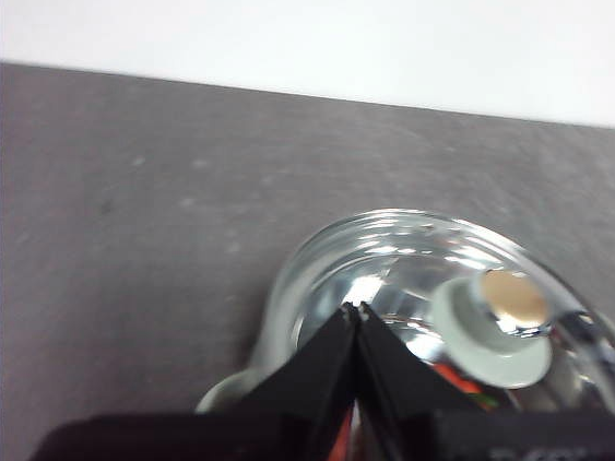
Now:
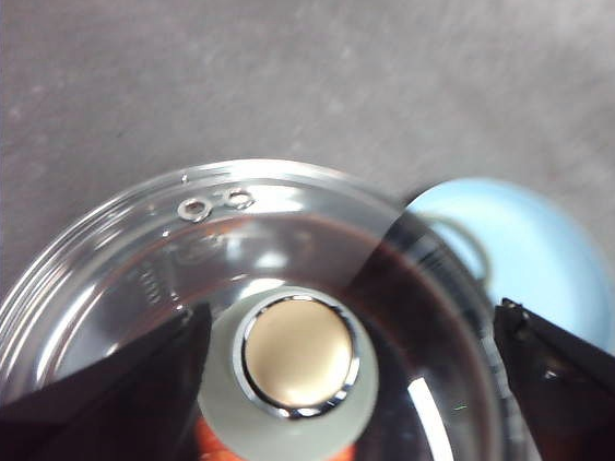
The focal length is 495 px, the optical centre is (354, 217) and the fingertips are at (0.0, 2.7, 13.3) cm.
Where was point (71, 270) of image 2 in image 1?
[336, 243]
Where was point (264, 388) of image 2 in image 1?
[494, 309]
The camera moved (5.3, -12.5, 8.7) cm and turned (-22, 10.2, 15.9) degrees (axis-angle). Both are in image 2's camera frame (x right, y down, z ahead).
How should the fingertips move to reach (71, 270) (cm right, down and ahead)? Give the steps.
Match in image 1: (336, 243)
Lens distortion: small
Without the rotation = (336, 243) rotated by (22, -10.2, -15.9) degrees = (223, 65)
Parallax in y = 65 - 270 = -205 px
Pixels from centre = 65 - 217 = -152 px
Depth = (focal length * move down - pixels from centre * move ahead) / parallax = (495 * (-12.5) - (-152) * 8.7) / (-205) = (-6187.5 - (-1322.4)) / (-205) = -4865.1 / (-205) = 23.7 cm
Right of the camera = (x - centre x) * depth / focal length = (71 - 354) * 23.7 / 495 = -13.5 cm
Down from the camera = (y - centre y) * depth / focal length = (270 - 217) * 23.7 / 495 = 2.5 cm
Offset = (right, down, depth) - fingertips = (-13.5, 2.5, 23.7) - (0.0, 2.7, 13.3) = (-13.5, -0.2, 10.4) cm
Between the fingers? no
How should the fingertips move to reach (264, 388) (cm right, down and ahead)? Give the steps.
Match in image 1: (494, 309)
Lens distortion: small
Without the rotation = (494, 309) rotated by (22, -10.2, -15.9) degrees = (397, 89)
Parallax in y = 89 - 388 = -299 px
Pixels from centre = 89 - 217 = -128 px
Depth = (focal length * move down - pixels from centre * move ahead) / parallax = (495 * (-12.5) - (-128) * 8.7) / (-299) = (-6187.5 - (-1113.6)) / (-299) = -5073.9 / (-299) = 17.0 cm
Right of the camera = (x - centre x) * depth / focal length = (264 - 354) * 17.0 / 495 = -3.1 cm
Down from the camera = (y - centre y) * depth / focal length = (388 - 217) * 17.0 / 495 = 5.9 cm
Offset = (right, down, depth) - fingertips = (-3.1, 5.9, 17.0) - (0.0, 2.7, 13.3) = (-3.1, 3.2, 3.7) cm
Between the fingers? no
